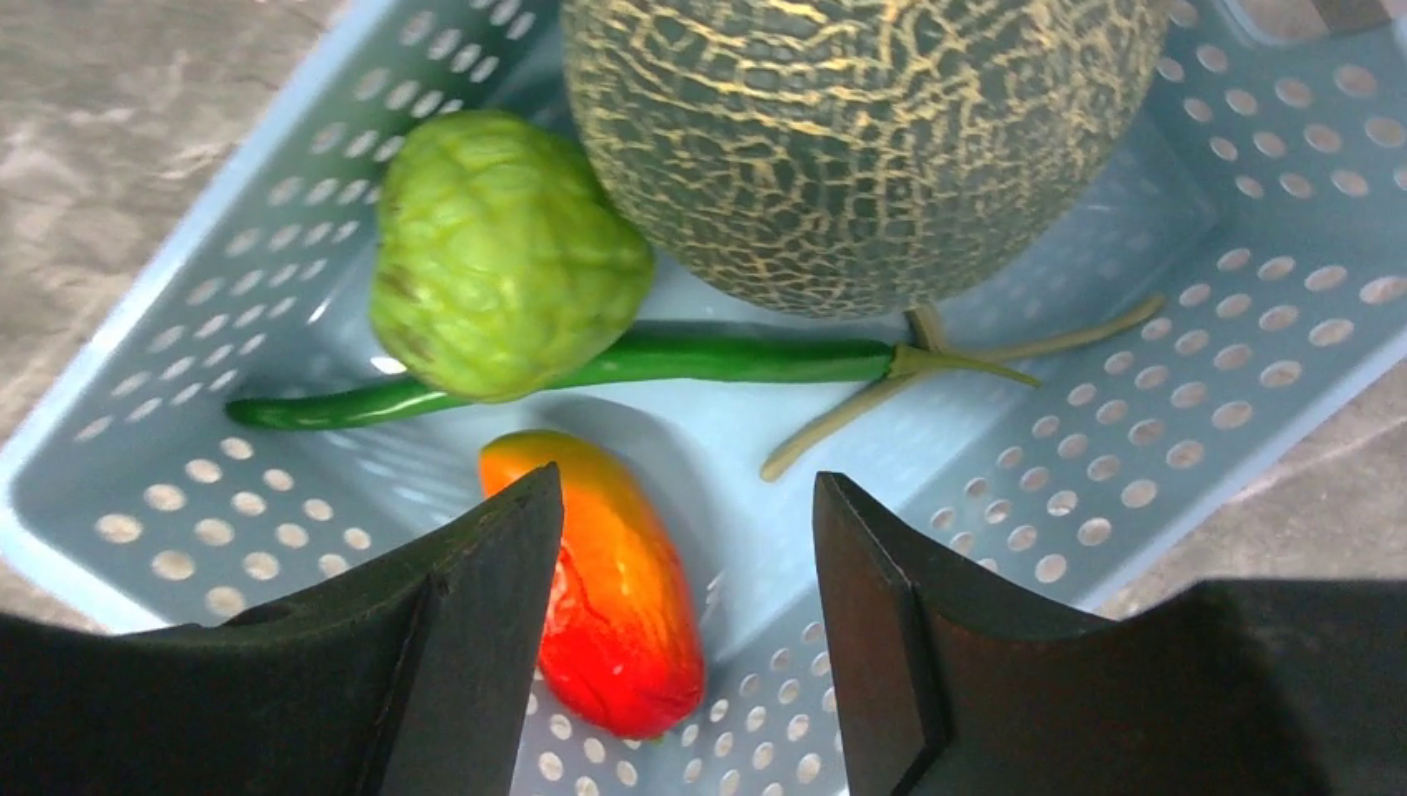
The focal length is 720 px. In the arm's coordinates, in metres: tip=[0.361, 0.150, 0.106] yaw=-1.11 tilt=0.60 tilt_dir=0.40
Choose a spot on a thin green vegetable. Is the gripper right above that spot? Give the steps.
Thin green vegetable: at (652, 355)
Where the gripper would land: (689, 384)
Error right in the picture ≈ -0.012 m
Error up in the picture ≈ 0.010 m
Picture right, in the arm's axes = (cos(yaw), sin(yaw)) = (cos(-1.11), sin(-1.11)) = (0.445, -0.896)
Picture up, in the arm's axes = (-sin(yaw), cos(yaw)) = (0.896, 0.445)
Move = error right * picture right + error up * picture up = -0.012 * (0.445, -0.896) + 0.010 * (0.896, 0.445) = (0.004, 0.015) m
New position = tip + move = (0.361, 0.150) + (0.004, 0.015) = (0.365, 0.165) m
Distance to move = sqrt(0.004^2 + 0.015^2) = 0.016 m
Lined up (within 0.02 m)? 0.016 < 0.02, so yes
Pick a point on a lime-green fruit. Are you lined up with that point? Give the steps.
Lime-green fruit: at (515, 264)
Where the gripper would land: (689, 384)
Error right in the picture ≈ -0.038 m
Error up in the picture ≈ 0.043 m
Picture right, in the arm's axes = (cos(yaw), sin(yaw)) = (cos(-1.11), sin(-1.11)) = (0.445, -0.896)
Picture up, in the arm's axes = (-sin(yaw), cos(yaw)) = (0.896, 0.445)
Move = error right * picture right + error up * picture up = -0.038 * (0.445, -0.896) + 0.043 * (0.896, 0.445) = (0.022, 0.053) m
New position = tip + move = (0.361, 0.150) + (0.022, 0.053) = (0.383, 0.203) m
Distance to move = sqrt(0.022^2 + 0.053^2) = 0.057 m
Lined up (within 0.02 m)? 0.057 >= 0.02, so no
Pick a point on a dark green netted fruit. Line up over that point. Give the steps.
Dark green netted fruit: at (847, 145)
Where the gripper would land: (689, 384)
Error right in the picture ≈ 0.025 m
Error up in the picture ≈ 0.066 m
Picture right, in the arm's axes = (cos(yaw), sin(yaw)) = (cos(-1.11), sin(-1.11)) = (0.445, -0.896)
Picture up, in the arm's axes = (-sin(yaw), cos(yaw)) = (0.896, 0.445)
Move = error right * picture right + error up * picture up = 0.025 * (0.445, -0.896) + 0.066 * (0.896, 0.445) = (0.070, 0.007) m
New position = tip + move = (0.361, 0.150) + (0.070, 0.007) = (0.431, 0.157) m
Distance to move = sqrt(0.070^2 + 0.007^2) = 0.070 m
Already lined up (within 0.02 m)? 0.070 >= 0.02, so no
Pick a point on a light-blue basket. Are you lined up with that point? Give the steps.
Light-blue basket: at (178, 518)
Where the gripper would land: (689, 384)
Error right in the picture ≈ -0.133 m
Error up in the picture ≈ -0.021 m
Picture right, in the arm's axes = (cos(yaw), sin(yaw)) = (cos(-1.11), sin(-1.11)) = (0.445, -0.896)
Picture up, in the arm's axes = (-sin(yaw), cos(yaw)) = (0.896, 0.445)
Move = error right * picture right + error up * picture up = -0.133 * (0.445, -0.896) + (-0.021) * (0.896, 0.445) = (-0.078, 0.110) m
New position = tip + move = (0.361, 0.150) + (-0.078, 0.110) = (0.283, 0.260) m
Distance to move = sqrt((-0.078)^2 + 0.110^2) = 0.135 m
Lined up (within 0.02 m)? 0.135 >= 0.02, so no
